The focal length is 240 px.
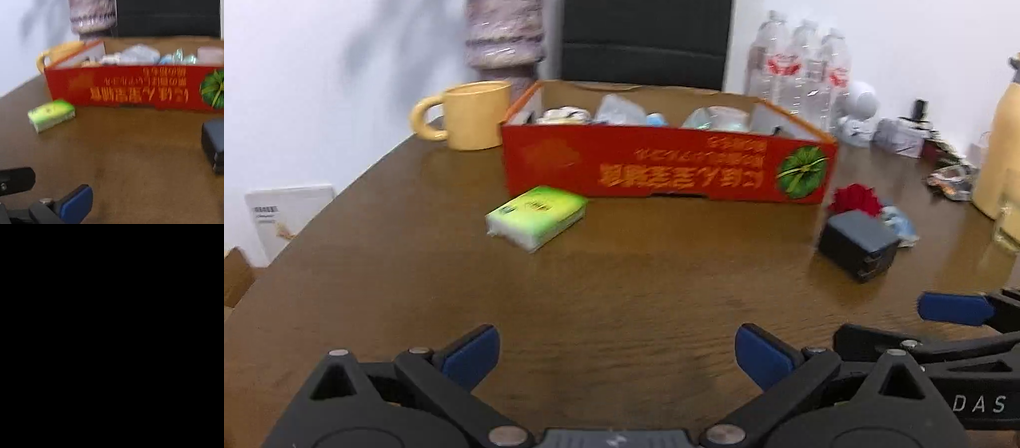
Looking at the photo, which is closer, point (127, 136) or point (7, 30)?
point (127, 136)

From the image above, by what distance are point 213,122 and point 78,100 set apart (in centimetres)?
23.1

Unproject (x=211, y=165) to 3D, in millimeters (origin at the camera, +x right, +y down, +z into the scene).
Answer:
(93, 50, 206)

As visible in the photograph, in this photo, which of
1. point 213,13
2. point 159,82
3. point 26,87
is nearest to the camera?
point 159,82

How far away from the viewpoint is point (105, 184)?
0.214 metres

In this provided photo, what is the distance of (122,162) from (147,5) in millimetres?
414

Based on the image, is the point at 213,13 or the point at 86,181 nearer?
the point at 86,181

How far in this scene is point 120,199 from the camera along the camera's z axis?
0.193 meters

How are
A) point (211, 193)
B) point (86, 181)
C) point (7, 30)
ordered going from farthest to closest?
point (7, 30), point (86, 181), point (211, 193)

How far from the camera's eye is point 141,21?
0.536 m

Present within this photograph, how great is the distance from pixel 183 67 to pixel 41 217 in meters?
0.258

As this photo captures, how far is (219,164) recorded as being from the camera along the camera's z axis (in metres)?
0.188

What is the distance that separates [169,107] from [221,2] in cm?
40.2

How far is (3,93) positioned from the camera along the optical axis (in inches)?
41.77

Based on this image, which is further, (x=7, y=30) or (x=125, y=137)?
(x=7, y=30)

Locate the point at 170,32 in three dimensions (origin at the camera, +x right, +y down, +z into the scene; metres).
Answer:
(0.129, -0.188, 0.515)

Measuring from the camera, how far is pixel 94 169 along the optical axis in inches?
9.32

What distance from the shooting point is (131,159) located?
0.792ft

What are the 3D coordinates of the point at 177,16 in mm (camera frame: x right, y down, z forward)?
(138, -221, 492)

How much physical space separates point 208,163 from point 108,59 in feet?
1.229

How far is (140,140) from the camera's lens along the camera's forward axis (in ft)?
0.887

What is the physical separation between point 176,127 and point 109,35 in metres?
0.432

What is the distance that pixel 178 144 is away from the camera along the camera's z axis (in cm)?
25.0
